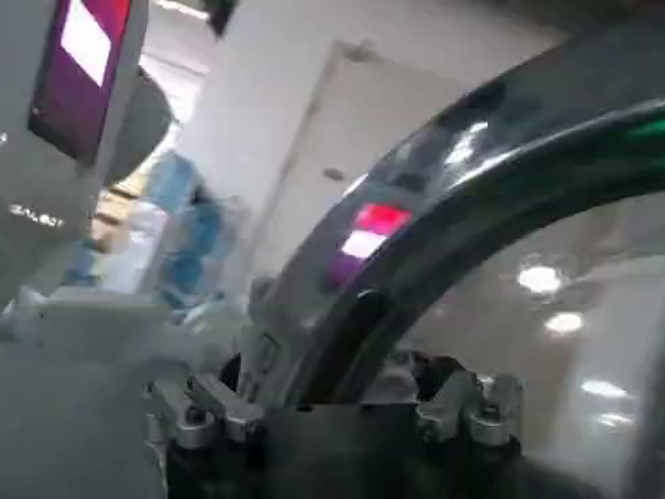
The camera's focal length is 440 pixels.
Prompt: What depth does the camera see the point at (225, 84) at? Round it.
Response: Close to 2.5 m.

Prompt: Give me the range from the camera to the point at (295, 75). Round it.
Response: The depth is 2.6 m.

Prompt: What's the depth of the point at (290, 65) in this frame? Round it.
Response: Roughly 2.6 m.

